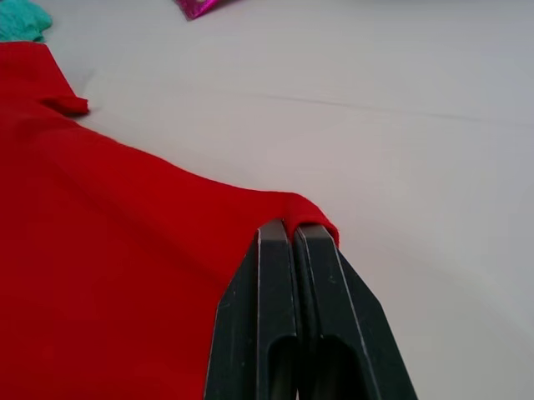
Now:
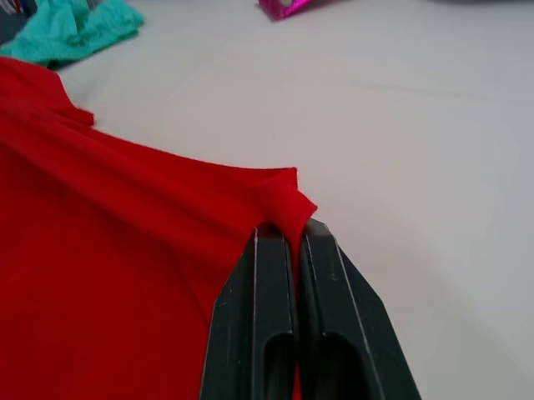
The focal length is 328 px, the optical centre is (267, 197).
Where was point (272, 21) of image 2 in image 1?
[186, 20]
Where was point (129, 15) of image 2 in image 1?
[31, 19]
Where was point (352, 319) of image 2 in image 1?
on the gripper
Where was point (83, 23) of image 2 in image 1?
out of view
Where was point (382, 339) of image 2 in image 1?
on the gripper
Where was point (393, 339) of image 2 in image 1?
on the gripper
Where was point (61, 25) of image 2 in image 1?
out of view
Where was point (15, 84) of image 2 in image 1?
out of view
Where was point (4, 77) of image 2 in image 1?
out of view
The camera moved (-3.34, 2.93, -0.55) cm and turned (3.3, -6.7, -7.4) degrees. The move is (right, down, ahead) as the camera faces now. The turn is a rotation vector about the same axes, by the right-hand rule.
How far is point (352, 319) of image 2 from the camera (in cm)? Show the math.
Same point in image 1: it moves with the camera, so can't triangulate
Depth by eye ≈ 5.9 cm
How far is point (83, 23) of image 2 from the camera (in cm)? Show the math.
Same point in image 1: out of view, so can't triangulate
Depth by eye ≈ 55.3 cm
